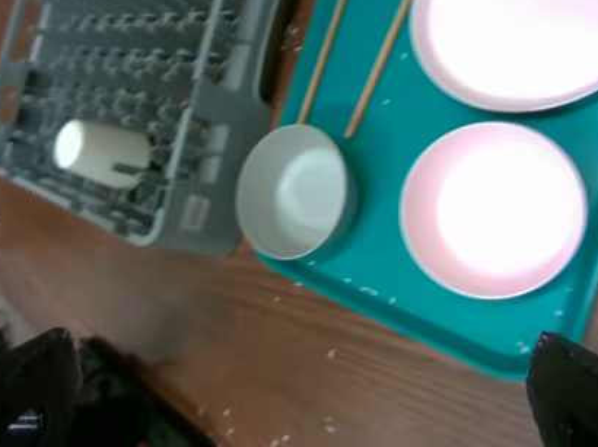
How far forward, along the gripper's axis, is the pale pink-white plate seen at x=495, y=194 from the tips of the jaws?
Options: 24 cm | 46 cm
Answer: 24 cm
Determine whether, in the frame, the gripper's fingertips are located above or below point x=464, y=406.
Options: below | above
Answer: above
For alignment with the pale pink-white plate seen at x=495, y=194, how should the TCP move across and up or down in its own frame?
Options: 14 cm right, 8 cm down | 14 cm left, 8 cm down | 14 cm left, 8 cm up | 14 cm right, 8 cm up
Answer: 14 cm right, 8 cm down
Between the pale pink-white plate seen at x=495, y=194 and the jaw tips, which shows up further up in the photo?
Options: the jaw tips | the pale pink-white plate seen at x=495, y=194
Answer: the pale pink-white plate seen at x=495, y=194
